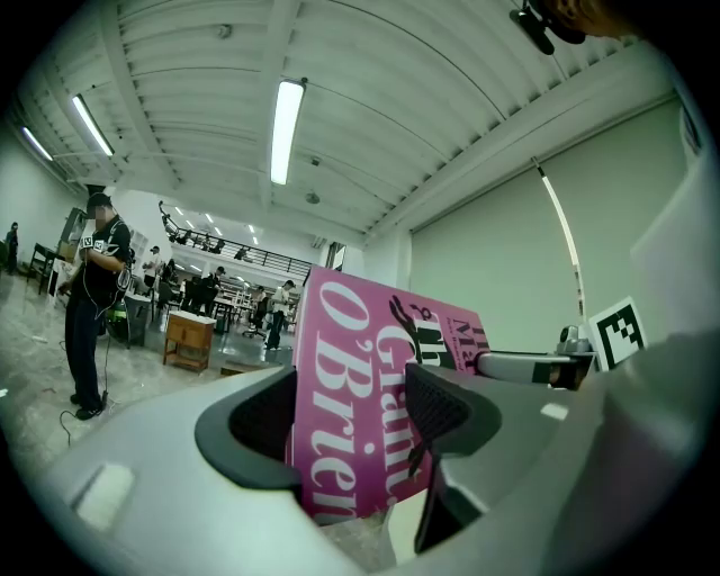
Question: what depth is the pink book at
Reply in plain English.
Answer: Relative to the camera, the pink book sits at a depth of 0.1 metres.

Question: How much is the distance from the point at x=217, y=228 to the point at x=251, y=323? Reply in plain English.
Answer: The point at x=251, y=323 lies at a distance from the point at x=217, y=228 of about 3.0 metres.

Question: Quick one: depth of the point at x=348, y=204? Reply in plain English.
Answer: The point at x=348, y=204 has a depth from the camera of 2.5 metres.

